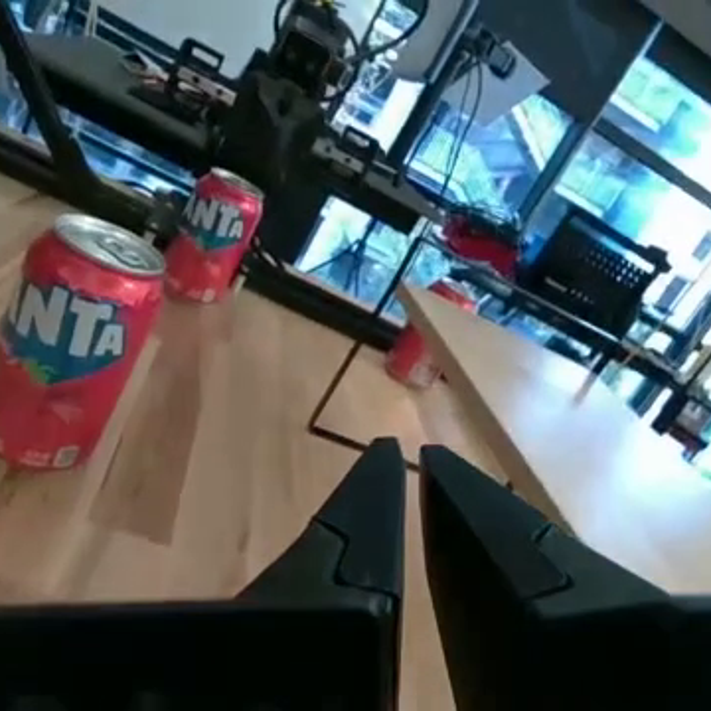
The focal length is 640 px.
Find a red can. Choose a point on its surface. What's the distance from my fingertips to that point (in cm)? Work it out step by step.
Where the fingertips would meet: at (426, 464), depth: about 10.9 cm
Red can: at (79, 316), depth: about 29.1 cm
Ahead = object depth - fingertip depth = 29.1 - 10.9 = 18.2 cm
Right of the fingertips: about -14.0 cm
Down from the fingertips: about -3.6 cm
Distance = sqrt(ahead^2 + right^2 + down^2) = sqrt(18.2^2 + (-14.0)^2 + (-3.6)^2) = 23.2 cm
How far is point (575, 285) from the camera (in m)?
1.88
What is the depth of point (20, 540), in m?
0.29
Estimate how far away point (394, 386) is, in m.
0.71
